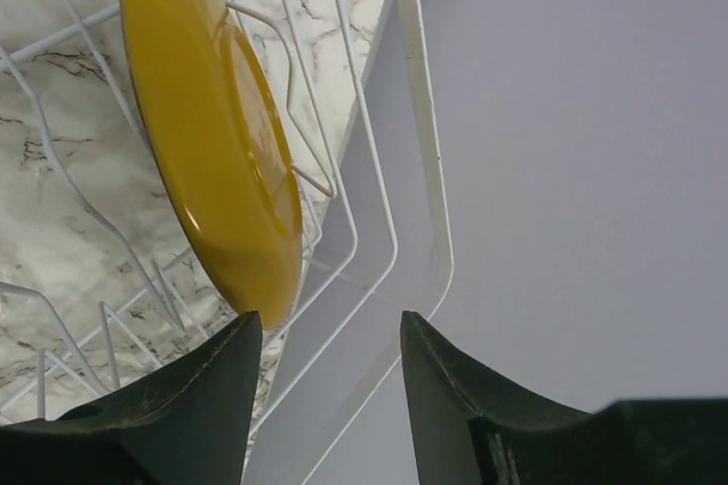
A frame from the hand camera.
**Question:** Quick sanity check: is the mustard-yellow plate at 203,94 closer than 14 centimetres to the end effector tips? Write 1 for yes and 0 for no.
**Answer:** 1

